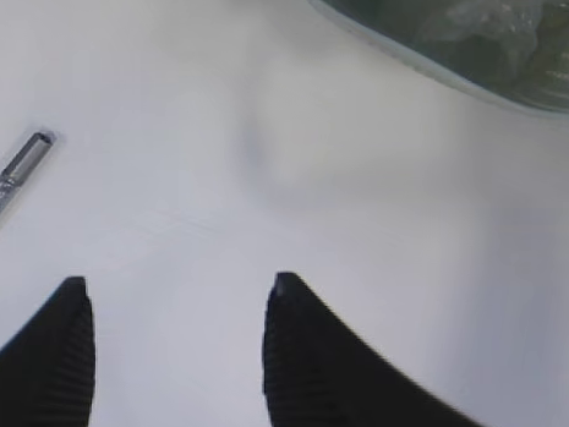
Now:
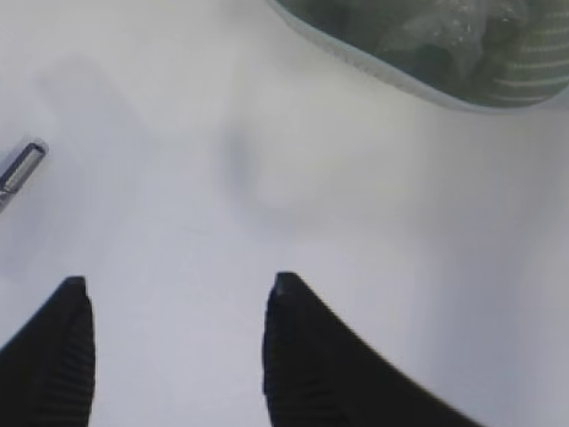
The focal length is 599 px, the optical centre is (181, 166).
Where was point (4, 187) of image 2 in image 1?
[8, 180]
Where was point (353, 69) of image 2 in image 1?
[386, 56]
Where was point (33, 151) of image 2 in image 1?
[39, 141]
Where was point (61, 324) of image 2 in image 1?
on the gripper
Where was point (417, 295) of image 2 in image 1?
[451, 305]
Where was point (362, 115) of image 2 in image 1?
[395, 108]
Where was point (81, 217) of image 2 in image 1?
[89, 212]
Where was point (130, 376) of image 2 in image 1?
[140, 379]
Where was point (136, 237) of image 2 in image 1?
[147, 235]
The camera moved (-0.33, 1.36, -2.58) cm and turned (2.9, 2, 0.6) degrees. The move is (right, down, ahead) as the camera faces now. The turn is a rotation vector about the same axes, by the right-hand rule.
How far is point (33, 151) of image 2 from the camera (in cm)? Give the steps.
Same point in image 1: (39, 141)
Lens distortion: small
With the camera's turn undone = (39, 141) rotated by (-2.9, -2, -0.6) degrees = (17, 173)
Shift in y = 173 − 151 = 22 px
Pixels from centre = 173 − 166 = 7 px
Depth = (focal length × move down − pixels from centre × move ahead) ÷ shift = (599 × 1.36 − 7 × (-2.58)) ÷ 22 = (814.64 − (-18.06)) ÷ 22 = 832.7 ÷ 22 = 37.9 cm
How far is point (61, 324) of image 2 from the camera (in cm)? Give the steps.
Same point in image 1: it moves with the camera, so can't triangulate
Depth by eye ≈ 9.6 cm
